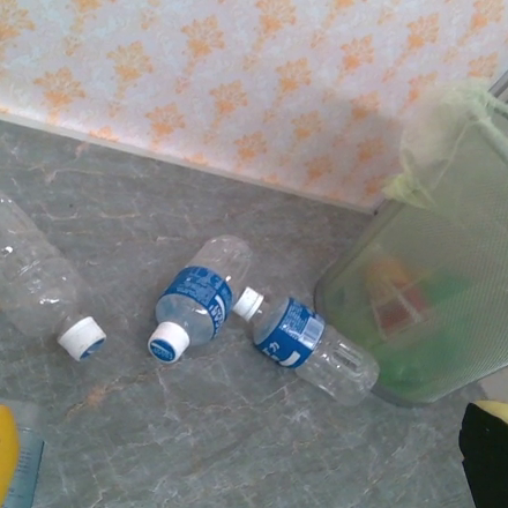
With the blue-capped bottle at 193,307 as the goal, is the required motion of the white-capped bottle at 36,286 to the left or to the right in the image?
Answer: right
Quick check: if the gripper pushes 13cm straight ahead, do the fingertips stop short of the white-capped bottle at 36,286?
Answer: Yes
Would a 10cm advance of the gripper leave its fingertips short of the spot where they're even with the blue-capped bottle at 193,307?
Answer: Yes
